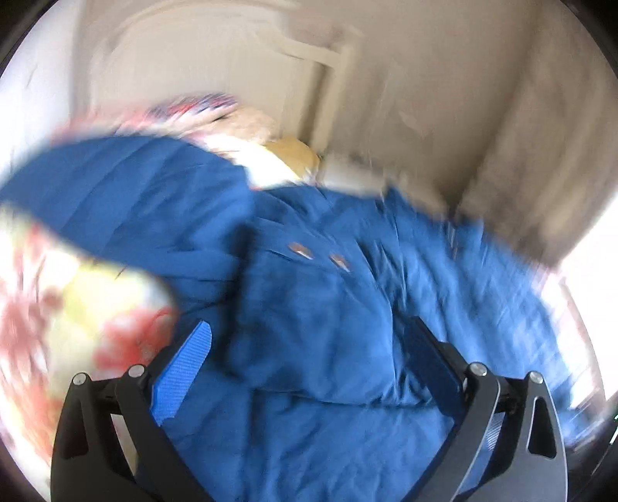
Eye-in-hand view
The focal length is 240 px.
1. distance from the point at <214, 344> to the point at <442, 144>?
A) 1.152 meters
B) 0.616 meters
A
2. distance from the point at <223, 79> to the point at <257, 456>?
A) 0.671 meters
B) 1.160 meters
B
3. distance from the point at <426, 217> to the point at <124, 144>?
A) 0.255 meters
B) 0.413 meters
B
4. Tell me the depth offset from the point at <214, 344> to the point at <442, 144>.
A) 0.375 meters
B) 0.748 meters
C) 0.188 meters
B
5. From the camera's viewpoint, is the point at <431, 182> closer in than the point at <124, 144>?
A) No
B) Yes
A
